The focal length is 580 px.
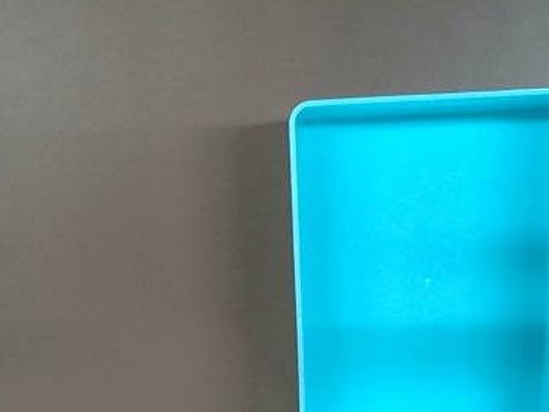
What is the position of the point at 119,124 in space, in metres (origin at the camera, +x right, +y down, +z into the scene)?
(-0.133, -0.070, 0.502)

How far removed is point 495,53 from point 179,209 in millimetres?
296

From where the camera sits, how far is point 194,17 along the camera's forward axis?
1.615 ft

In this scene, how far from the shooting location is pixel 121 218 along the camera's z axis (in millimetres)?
512

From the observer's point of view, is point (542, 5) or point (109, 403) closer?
point (542, 5)

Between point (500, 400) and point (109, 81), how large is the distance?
454 millimetres

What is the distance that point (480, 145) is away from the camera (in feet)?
1.662

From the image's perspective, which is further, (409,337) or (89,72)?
(409,337)

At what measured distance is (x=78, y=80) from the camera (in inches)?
19.56

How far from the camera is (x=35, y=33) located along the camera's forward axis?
49.1 centimetres

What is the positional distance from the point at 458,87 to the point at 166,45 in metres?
0.247

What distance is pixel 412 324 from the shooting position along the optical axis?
527 mm

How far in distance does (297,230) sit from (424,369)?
0.616 feet

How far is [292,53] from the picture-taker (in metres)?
0.497

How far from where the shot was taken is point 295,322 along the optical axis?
52.6 centimetres

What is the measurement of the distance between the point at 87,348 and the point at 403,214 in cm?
31.2

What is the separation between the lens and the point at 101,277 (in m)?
0.518

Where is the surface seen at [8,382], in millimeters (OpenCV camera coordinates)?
(-253, 168, 530)

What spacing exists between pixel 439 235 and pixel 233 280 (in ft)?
0.610

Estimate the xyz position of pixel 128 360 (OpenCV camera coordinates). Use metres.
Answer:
(-0.136, 0.144, 0.529)
